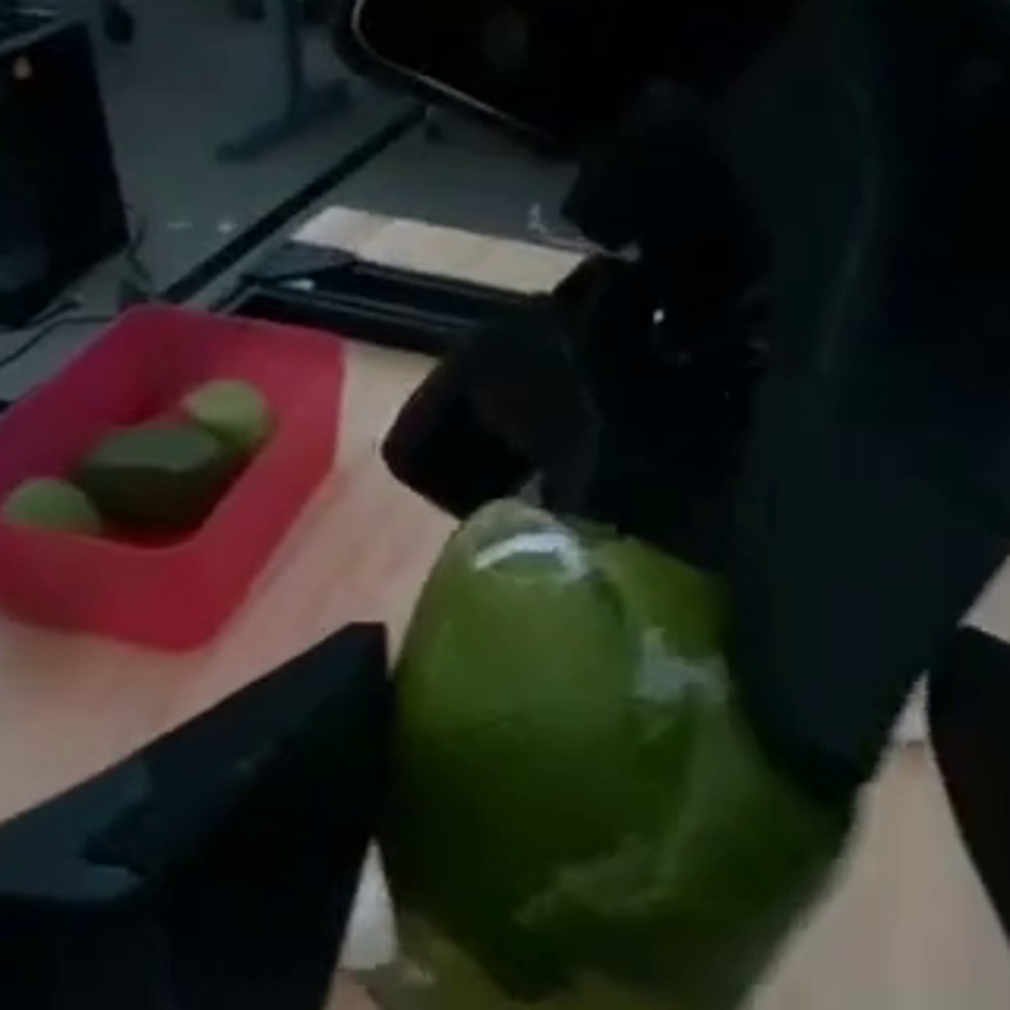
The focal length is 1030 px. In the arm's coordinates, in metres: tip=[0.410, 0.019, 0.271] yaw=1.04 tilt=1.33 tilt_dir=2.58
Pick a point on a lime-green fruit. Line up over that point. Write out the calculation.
Lime-green fruit: at (610, 853)
Where the gripper would land: (678, 680)
Error right in the picture ~ -0.008 m
Error up in the picture ~ -0.027 m
Picture right, in the arm's axes = (cos(yaw), sin(yaw)) = (cos(1.04), sin(1.04)) = (0.506, 0.862)
Picture up, in the arm's axes = (-sin(yaw), cos(yaw)) = (-0.862, 0.506)
Move = error right * picture right + error up * picture up = -0.008 * (0.506, 0.862) + (-0.027) * (-0.862, 0.506) = (0.019, -0.021) m
Target = tip + move = (0.410, 0.019) + (0.019, -0.021) = (0.429, -0.002) m
Distance to move = sqrt(0.019**2 + (-0.021)**2) = 0.028 m
Already lined up (within 0.02 m)? 0.028 >= 0.02, so no
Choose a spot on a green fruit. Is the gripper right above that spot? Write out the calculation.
Green fruit: at (48, 506)
Where the gripper would land: (678, 680)
Error right in the picture ~ -0.220 m
Error up in the picture ~ 0.279 m
Picture right, in the arm's axes = (cos(yaw), sin(yaw)) = (cos(1.04), sin(1.04)) = (0.506, 0.862)
Picture up, in the arm's axes = (-sin(yaw), cos(yaw)) = (-0.862, 0.506)
Move = error right * picture right + error up * picture up = -0.220 * (0.506, 0.862) + 0.279 * (-0.862, 0.506) = (-0.352, -0.048) m
Target = tip + move = (0.410, 0.019) + (-0.352, -0.048) = (0.058, -0.029) m
Distance to move = sqrt((-0.352)**2 + (-0.048)**2) = 0.355 m
Lined up (within 0.02 m)? 0.355 >= 0.02, so no
